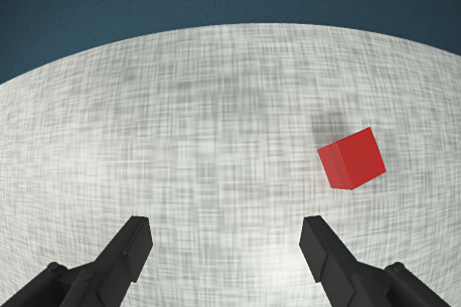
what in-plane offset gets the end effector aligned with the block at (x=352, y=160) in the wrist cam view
Right by 4.4 inches, then up by 0.5 inches.
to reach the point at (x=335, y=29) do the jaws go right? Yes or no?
Yes.
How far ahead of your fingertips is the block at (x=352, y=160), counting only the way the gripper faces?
3.1 inches.
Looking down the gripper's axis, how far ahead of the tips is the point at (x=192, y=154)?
5.7 inches.
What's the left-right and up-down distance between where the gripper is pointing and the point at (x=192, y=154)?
Left by 1.4 inches, then up by 0.0 inches.
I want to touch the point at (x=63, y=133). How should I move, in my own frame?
Left by 9.1 inches, then up by 1.0 inches, then forward by 6.8 inches.
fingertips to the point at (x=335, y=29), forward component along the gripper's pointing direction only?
7.5 inches.
